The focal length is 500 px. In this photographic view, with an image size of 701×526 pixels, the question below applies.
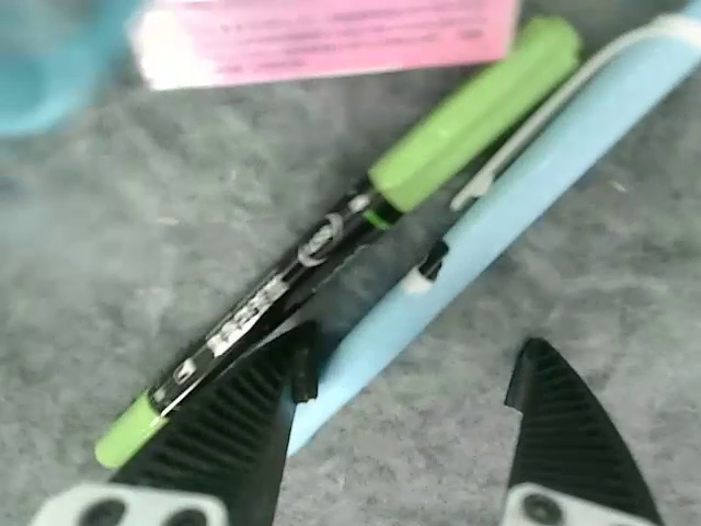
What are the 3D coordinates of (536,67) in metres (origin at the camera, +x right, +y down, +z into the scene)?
(0.034, -0.034, 0.090)

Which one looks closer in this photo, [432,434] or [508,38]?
[508,38]

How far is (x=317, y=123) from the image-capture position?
4.00 inches

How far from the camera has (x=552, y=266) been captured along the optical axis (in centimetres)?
11.4

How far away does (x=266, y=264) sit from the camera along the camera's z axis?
0.12 metres

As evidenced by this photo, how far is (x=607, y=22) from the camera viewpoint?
91mm

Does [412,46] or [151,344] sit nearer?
[412,46]

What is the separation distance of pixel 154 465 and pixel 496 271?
0.08 meters

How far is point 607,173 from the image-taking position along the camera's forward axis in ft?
0.34

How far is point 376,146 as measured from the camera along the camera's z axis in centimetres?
10.4

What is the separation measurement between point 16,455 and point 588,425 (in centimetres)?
15.3

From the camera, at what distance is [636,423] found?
0.431ft

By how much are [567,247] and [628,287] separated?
18mm

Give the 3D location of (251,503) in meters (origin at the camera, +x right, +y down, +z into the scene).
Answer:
(-0.015, 0.040, 0.082)

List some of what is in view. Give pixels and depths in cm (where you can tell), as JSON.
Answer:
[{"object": "light blue pen", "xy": [526, 186], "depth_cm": 10.1}, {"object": "pink eraser", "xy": [330, 37]}]

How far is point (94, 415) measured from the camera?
0.449 feet

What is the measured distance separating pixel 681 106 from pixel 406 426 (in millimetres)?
100
